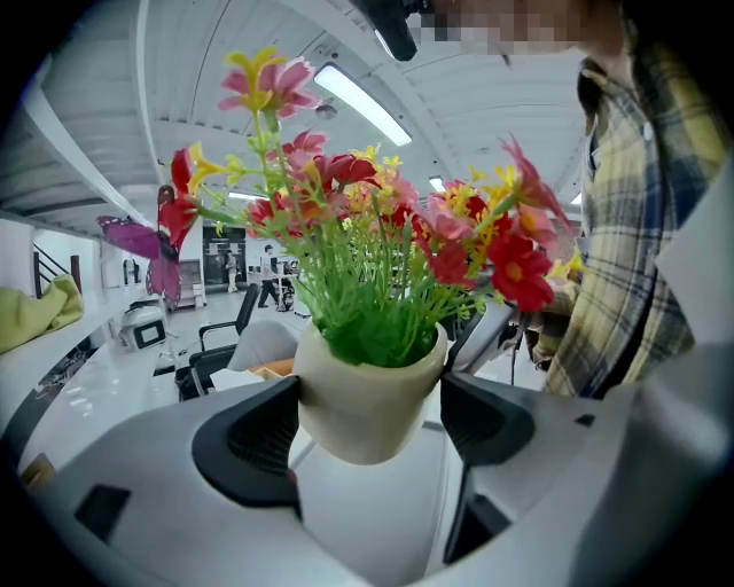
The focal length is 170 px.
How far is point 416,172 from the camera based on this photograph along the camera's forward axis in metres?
2.79

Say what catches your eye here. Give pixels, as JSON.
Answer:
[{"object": "small cream pot", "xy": [371, 399]}]
